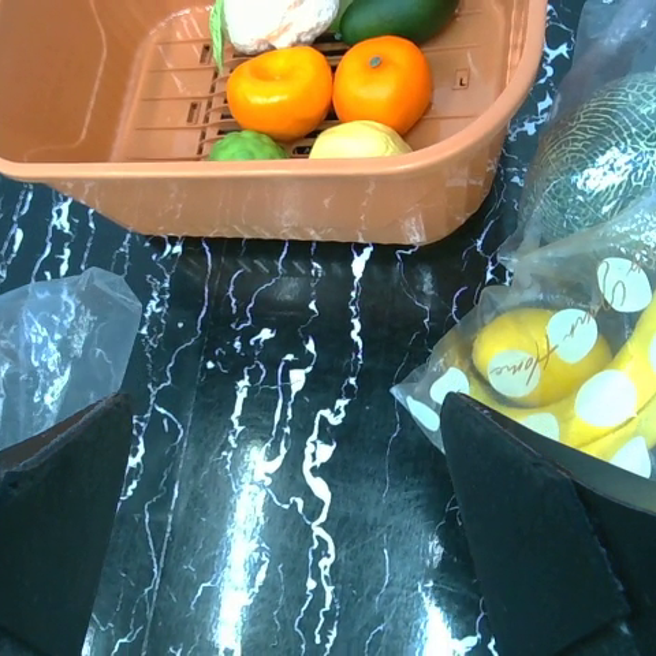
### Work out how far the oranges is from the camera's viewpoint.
About 41.0 cm from the camera.

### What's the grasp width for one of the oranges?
It measures about 8.3 cm.

